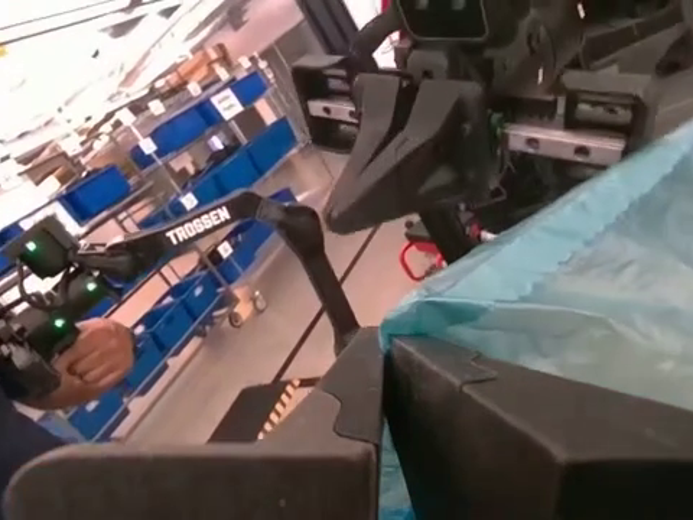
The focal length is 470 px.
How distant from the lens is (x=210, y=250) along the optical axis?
3726mm

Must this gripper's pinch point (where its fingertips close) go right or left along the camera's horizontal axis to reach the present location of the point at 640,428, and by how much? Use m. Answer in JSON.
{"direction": "right", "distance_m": 0.019}

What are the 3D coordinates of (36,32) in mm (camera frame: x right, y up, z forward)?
(-1893, 1390, 2784)

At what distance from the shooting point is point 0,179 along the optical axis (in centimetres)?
265.9

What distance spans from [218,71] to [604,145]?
13.868ft

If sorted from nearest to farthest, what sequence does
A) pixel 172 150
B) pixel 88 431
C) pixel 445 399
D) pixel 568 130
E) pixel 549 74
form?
pixel 445 399 < pixel 568 130 < pixel 549 74 < pixel 88 431 < pixel 172 150

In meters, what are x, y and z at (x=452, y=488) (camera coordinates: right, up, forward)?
(0.014, -0.030, 0.062)

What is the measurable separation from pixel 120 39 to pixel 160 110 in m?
0.560

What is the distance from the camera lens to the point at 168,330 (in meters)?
3.313

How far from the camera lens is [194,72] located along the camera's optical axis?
12.328 ft

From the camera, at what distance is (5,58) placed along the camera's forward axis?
107.61 inches

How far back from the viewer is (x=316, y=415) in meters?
0.064

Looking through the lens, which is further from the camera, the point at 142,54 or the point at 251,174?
the point at 251,174

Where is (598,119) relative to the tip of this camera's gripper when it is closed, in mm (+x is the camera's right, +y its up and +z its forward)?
(91, 74, 76)

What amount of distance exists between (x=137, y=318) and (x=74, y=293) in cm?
311.2

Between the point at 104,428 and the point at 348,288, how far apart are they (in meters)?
1.768

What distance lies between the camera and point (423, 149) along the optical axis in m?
0.200

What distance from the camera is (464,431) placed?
0.192ft

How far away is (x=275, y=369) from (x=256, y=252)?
148.8 centimetres

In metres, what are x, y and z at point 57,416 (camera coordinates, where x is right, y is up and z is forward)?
(-1.712, -0.925, 2.688)

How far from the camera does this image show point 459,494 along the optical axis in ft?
0.193

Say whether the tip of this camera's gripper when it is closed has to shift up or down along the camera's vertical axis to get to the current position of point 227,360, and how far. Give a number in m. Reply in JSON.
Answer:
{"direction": "down", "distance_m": 0.701}

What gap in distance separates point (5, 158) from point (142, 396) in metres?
1.705

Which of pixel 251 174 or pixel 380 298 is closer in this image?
pixel 380 298

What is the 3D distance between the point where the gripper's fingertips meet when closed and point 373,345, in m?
0.017

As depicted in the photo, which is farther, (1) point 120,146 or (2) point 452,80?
(1) point 120,146

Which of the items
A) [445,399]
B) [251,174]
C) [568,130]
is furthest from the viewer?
[251,174]
